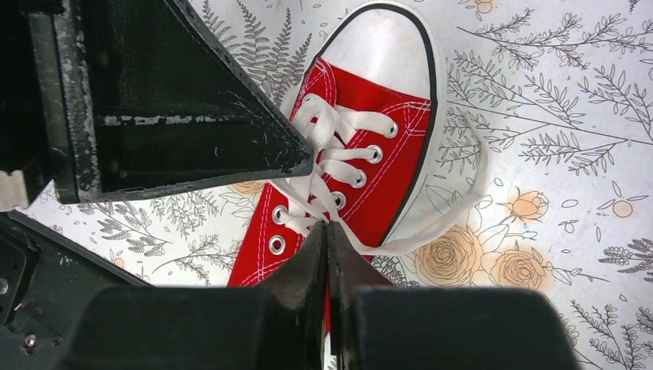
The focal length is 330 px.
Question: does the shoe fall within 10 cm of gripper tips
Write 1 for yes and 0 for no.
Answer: 1

